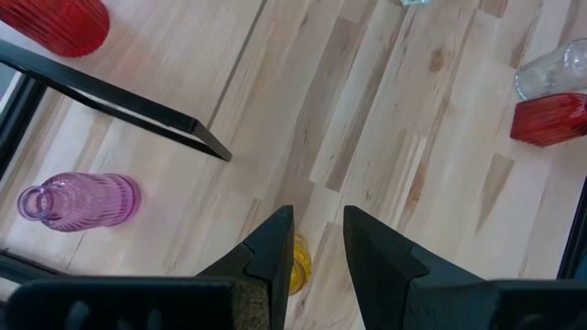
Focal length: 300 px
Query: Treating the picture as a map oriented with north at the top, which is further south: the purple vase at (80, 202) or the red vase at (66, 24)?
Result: the purple vase
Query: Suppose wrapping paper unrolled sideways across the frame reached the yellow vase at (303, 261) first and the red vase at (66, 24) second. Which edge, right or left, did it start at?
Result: right
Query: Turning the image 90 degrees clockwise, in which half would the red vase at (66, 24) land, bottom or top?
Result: top
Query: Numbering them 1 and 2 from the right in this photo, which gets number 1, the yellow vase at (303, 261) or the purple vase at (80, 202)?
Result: the yellow vase
